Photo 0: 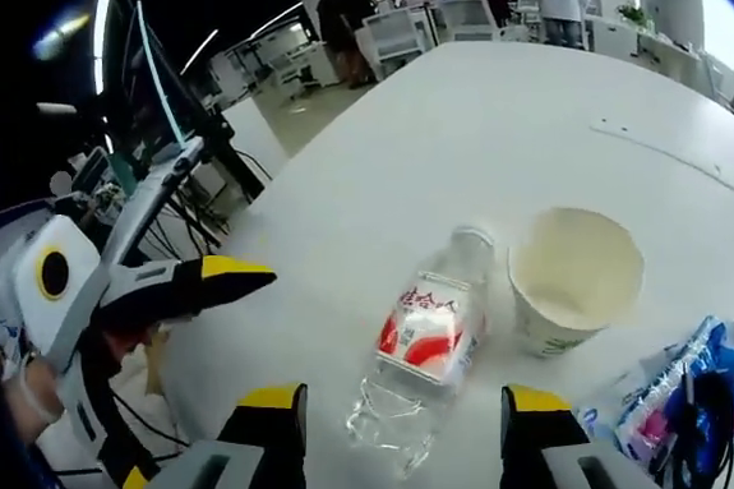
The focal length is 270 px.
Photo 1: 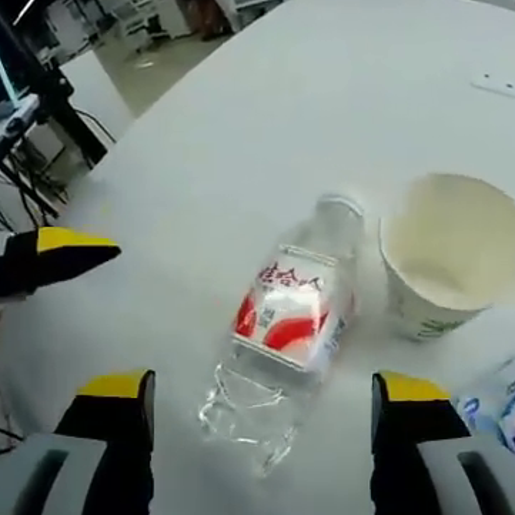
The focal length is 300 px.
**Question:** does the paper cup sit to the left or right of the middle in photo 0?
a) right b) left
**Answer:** a) right

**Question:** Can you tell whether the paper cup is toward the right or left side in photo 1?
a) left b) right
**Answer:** b) right

